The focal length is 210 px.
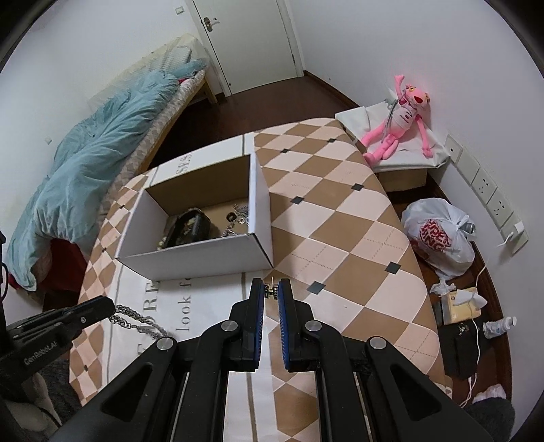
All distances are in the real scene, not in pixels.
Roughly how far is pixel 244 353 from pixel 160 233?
281 millimetres

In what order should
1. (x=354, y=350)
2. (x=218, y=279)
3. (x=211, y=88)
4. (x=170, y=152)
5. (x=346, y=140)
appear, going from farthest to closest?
(x=211, y=88), (x=170, y=152), (x=346, y=140), (x=218, y=279), (x=354, y=350)

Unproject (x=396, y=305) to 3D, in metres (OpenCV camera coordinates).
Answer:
(0.121, 0.071, 0.166)

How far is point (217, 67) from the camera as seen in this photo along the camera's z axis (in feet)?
5.565

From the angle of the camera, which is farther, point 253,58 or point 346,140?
point 253,58

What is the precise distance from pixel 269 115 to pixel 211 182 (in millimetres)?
1405

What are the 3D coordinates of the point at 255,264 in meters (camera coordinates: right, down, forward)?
(-0.015, 0.034, 0.214)

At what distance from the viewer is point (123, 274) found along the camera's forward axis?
0.914 feet

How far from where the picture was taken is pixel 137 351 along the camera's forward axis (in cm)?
19.8

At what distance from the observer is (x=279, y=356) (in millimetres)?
171

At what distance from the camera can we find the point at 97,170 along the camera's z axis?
16.93 inches

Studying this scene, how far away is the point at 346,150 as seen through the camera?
0.304 m

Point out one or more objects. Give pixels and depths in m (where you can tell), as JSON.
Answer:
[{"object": "pink plush toy", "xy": [401, 119], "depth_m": 0.577}, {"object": "plastic bag", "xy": [438, 238], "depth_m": 0.434}, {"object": "checkered cloth", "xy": [340, 238], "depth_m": 0.225}, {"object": "chain", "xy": [135, 318]}]

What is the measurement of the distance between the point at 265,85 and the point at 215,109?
2.197 feet

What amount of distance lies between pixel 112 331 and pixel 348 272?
1.098 ft

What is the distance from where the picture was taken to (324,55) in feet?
3.859

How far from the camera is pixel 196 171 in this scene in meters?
0.253

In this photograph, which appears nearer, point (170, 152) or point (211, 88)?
point (170, 152)
